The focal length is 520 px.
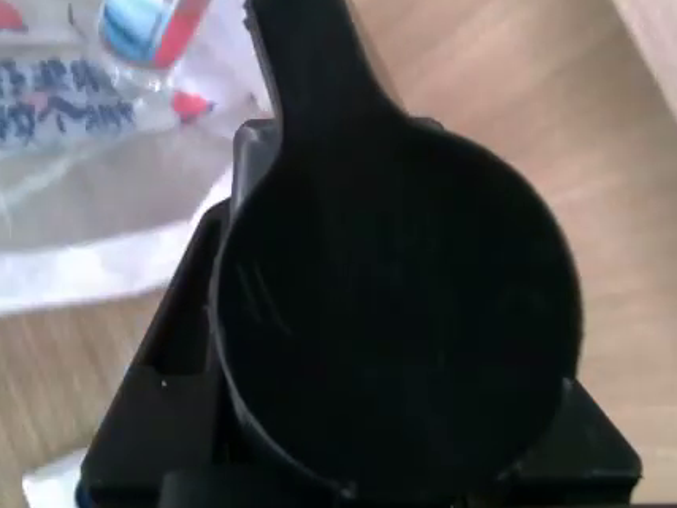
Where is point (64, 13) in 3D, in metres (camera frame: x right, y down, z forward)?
(-0.179, -0.158, 0.315)

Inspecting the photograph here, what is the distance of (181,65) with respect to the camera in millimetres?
351

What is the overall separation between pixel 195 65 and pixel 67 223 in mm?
147

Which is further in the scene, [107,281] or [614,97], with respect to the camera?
[614,97]

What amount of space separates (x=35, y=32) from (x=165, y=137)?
0.102 m

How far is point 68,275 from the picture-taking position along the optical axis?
0.217m

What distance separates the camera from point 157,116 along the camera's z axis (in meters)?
0.337

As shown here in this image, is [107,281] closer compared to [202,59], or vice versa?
[107,281]

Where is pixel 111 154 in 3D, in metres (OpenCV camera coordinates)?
(-0.145, -0.063, 0.313)

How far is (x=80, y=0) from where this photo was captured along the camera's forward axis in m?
0.322

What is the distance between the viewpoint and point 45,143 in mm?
288

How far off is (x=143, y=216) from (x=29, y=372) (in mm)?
112

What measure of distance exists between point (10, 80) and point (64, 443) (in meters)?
0.213

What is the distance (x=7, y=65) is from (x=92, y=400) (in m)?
0.206

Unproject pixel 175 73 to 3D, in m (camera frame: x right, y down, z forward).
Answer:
(-0.114, -0.126, 0.347)

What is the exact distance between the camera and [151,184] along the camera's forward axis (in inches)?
12.75

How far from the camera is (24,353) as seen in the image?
0.849 feet

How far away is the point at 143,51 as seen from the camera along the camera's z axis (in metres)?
0.285

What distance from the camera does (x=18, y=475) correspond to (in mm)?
244

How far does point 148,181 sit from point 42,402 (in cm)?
14.6
